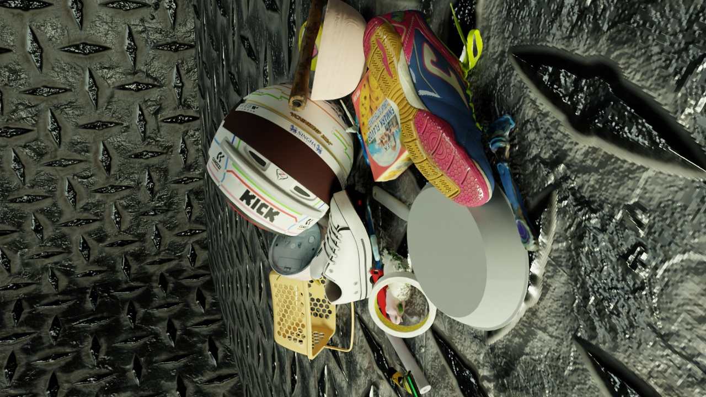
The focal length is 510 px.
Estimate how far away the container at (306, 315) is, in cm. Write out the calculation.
Edges: (312, 280), (312, 359)
True size across the view ≈ 16.1 cm
Size in pixels = 359 - 280 = 79 px
Depth = focal length · true size / size in pixels = 510 · 16.1 / 79 = 103.9 cm
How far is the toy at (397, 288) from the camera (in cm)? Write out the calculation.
Edges: (393, 251), (399, 324)
True size across the view ≈ 10.9 cm
Size in pixels = √((399 - 393)² + (324 - 251)²) = 73 px
Depth = focal length · true size / size in pixels = 510 · 10.9 / 73 = 76.2 cm
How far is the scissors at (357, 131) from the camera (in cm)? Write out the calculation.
Edges: (346, 106), (367, 164)
True size across the view ≈ 9.4 cm
Size in pixels = √((367 - 346)² + (164 - 106)²) = 62 px
Depth = focal length · true size / size in pixels = 510 · 9.4 / 62 = 77.3 cm
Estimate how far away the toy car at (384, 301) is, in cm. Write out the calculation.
Edges: (369, 271), (401, 322)
True size across the view ≈ 9.7 cm
Size in pixels = √((401 - 369)² + (322 - 271)²) = 60 px
Depth = focal length · true size / size in pixels = 510 · 9.7 / 60 = 82.5 cm
